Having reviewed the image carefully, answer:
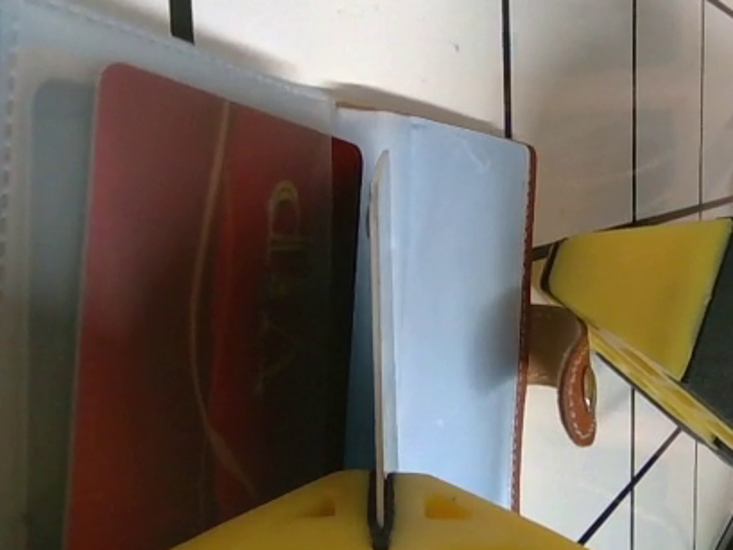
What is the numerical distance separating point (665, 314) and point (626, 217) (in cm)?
11.4

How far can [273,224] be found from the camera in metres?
0.09

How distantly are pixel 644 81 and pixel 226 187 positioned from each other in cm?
22.3

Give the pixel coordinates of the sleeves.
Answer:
[457,301]

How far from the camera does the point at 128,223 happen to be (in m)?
0.07

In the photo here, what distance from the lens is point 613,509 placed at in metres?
0.26

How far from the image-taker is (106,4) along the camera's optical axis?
0.298 ft

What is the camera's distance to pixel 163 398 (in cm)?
7.9

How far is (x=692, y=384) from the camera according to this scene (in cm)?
14.3

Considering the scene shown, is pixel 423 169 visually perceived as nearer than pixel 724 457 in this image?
Yes

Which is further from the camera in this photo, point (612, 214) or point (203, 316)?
point (612, 214)

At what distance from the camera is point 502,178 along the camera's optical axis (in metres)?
0.16

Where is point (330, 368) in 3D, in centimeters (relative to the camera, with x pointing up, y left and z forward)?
(-1.4, 0.5, 10.5)

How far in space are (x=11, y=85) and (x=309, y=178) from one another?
0.04 meters

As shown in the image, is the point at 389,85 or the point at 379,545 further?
the point at 389,85

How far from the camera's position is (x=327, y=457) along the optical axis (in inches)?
4.14

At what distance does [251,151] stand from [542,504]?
0.16 meters

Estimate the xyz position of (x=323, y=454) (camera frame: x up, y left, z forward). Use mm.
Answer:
(-26, 6, 105)

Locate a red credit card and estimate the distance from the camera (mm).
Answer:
[205, 357], 84 mm
